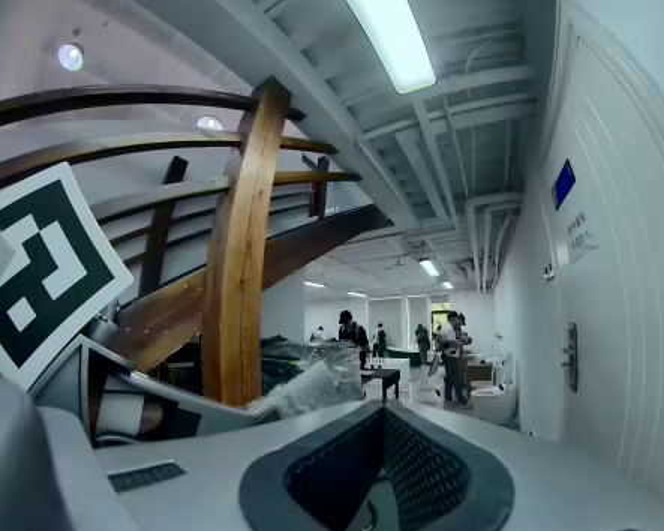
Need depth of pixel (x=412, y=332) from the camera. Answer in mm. around 4133 mm
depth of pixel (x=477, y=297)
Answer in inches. around 151.4 in
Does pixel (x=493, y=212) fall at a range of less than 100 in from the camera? yes
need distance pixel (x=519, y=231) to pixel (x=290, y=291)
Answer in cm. around 268.3 cm
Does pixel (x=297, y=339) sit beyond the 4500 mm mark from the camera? no
